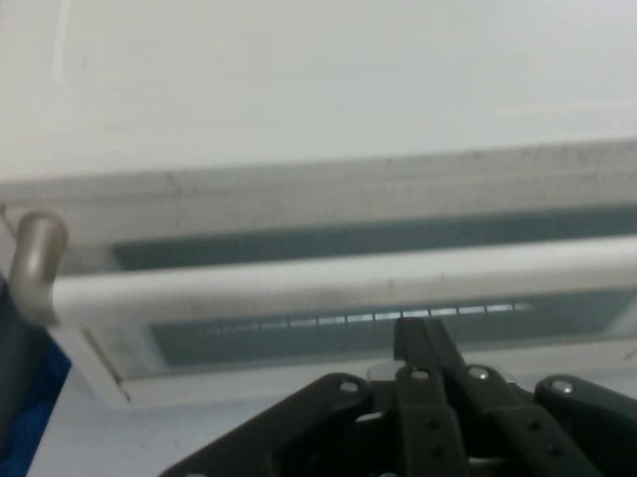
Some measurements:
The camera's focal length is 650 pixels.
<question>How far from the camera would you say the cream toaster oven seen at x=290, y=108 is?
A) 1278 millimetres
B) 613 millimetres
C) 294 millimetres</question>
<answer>C</answer>
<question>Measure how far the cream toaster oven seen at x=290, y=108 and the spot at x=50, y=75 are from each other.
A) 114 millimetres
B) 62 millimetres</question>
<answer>A</answer>
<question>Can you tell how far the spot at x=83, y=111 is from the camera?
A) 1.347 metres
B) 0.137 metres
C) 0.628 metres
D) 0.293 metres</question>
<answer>D</answer>
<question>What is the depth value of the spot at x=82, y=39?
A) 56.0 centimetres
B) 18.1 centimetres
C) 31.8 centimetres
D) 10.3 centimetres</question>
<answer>C</answer>
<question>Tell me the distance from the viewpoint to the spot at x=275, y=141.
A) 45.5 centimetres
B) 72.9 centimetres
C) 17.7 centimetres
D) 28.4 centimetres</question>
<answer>D</answer>
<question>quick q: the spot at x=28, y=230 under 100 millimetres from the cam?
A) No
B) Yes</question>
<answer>A</answer>
